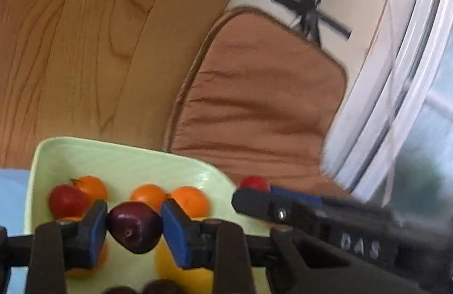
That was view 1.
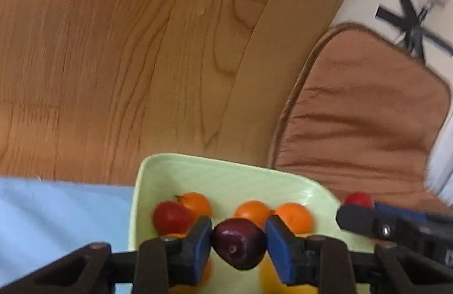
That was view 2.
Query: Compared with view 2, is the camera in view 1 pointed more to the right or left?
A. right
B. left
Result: A. right
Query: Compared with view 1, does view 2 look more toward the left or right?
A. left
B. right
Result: A. left
